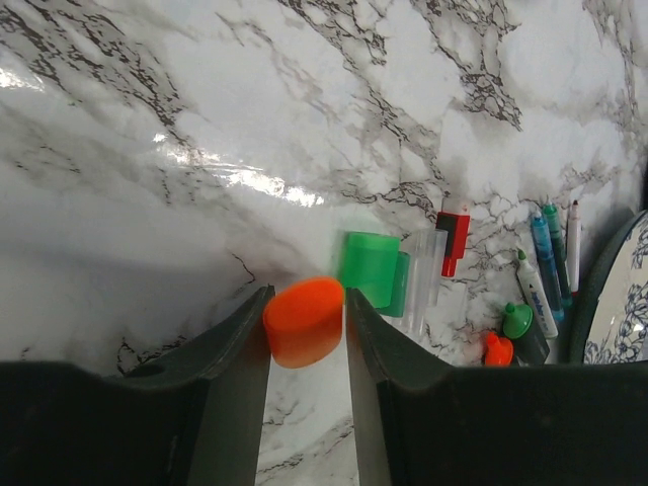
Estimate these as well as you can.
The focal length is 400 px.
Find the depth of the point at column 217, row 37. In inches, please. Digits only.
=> 4.8
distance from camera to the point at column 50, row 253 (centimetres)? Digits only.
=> 10.6
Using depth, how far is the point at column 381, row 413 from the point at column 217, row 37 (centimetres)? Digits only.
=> 11.6
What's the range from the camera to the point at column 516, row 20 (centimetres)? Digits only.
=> 21.5
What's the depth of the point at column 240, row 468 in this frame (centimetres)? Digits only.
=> 9.6
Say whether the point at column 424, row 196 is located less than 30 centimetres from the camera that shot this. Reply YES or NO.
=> YES
